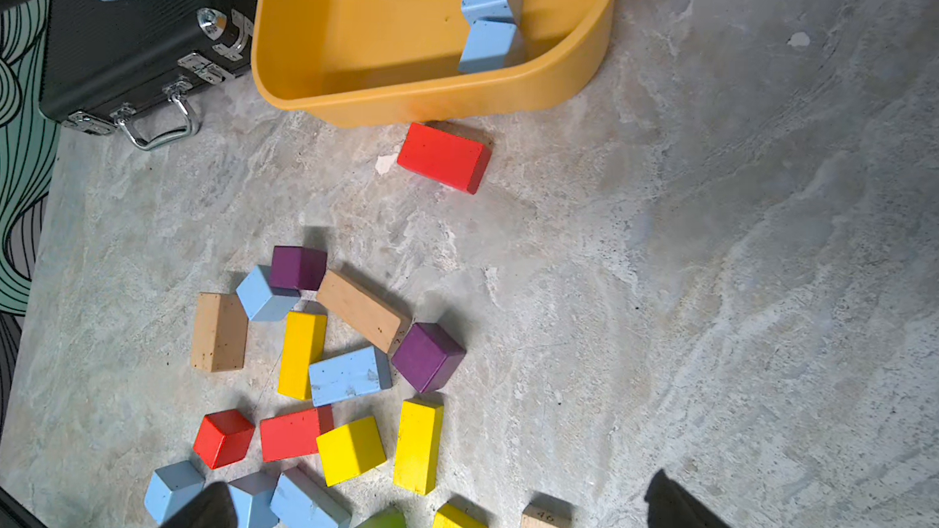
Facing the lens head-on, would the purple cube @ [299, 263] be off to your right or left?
Right.

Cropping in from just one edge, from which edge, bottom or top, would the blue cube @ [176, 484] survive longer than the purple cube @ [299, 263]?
Top.

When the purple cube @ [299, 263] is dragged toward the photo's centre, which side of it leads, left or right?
Right.

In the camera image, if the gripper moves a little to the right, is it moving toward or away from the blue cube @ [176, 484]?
Away from.

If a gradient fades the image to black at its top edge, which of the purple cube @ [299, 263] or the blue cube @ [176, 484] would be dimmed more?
The purple cube.

